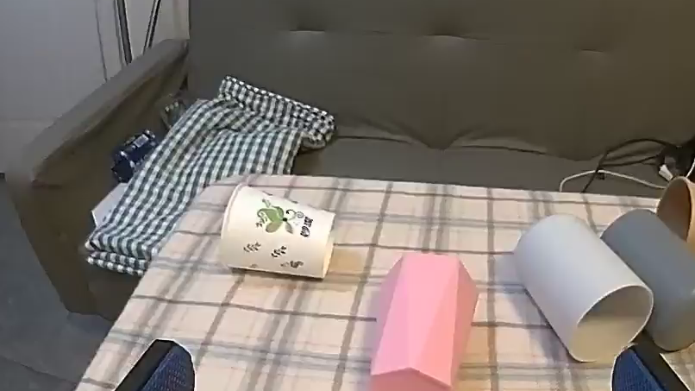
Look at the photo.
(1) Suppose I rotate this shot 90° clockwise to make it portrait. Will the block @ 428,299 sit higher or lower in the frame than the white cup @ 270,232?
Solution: Lower.
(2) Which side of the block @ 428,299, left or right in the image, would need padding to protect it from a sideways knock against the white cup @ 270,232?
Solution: Left.
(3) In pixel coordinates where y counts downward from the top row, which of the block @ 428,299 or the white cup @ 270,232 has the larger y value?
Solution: The block.
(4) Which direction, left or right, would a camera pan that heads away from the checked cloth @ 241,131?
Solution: Right.
